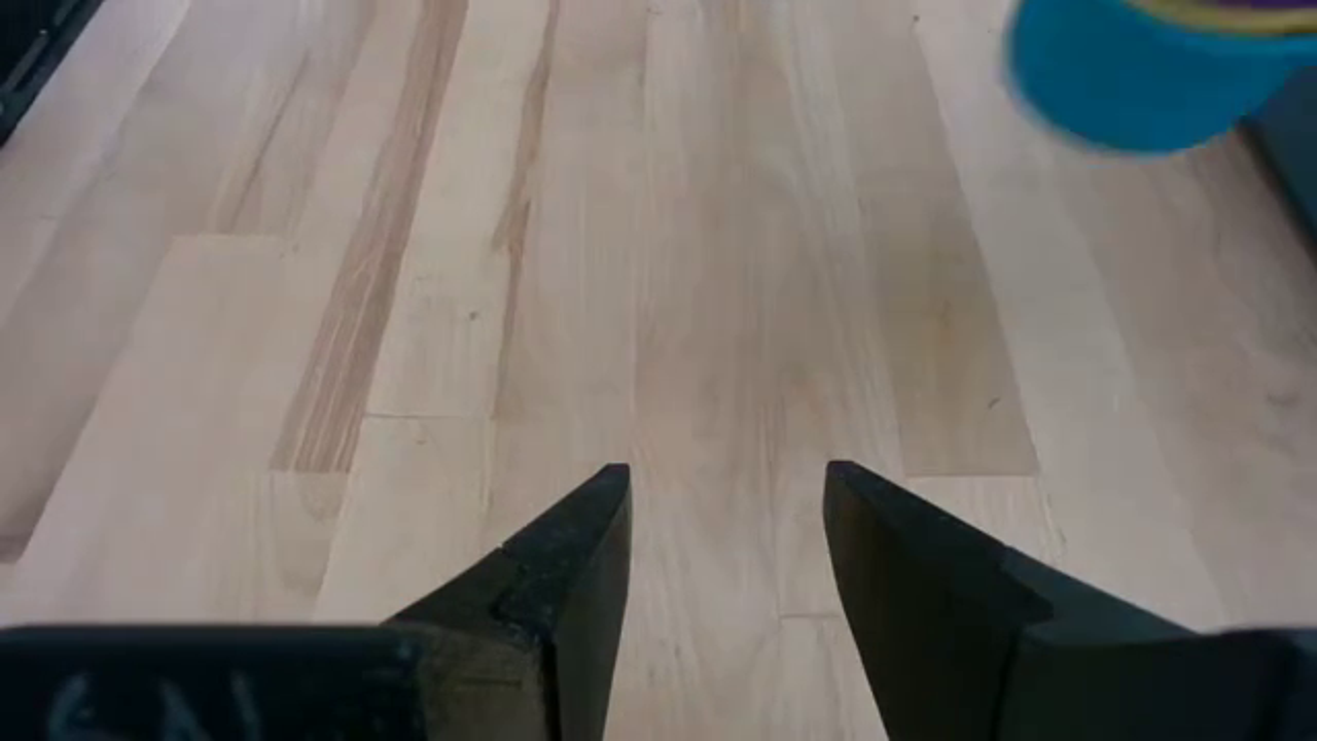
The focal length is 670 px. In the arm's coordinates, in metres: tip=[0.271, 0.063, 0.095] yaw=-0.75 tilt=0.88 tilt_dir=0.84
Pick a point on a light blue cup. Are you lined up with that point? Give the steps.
Light blue cup: pixel (1141, 83)
Spot straight below the gripper: (705, 612)
Gap right in the picture ≈ 0.134 m
Gap up in the picture ≈ 0.140 m
Picture right, in the arm's axes = (cos(yaw), sin(yaw)) = (cos(-0.75), sin(-0.75)) = (0.732, -0.682)
Picture up, in the arm's axes = (-sin(yaw), cos(yaw)) = (0.682, 0.732)
Move = gap right × picture right + gap up × picture up = 0.134 × (0.732, -0.682) + 0.140 × (0.682, 0.732) = (0.194, 0.011) m
Target = tip + move = (0.271, 0.063) + (0.194, 0.011) = (0.465, 0.074) m
Distance to move = √(0.194² + 0.011²) = 0.194 m
Lined up (within 0.02 m)? 0.194 ≥ 0.02, so no
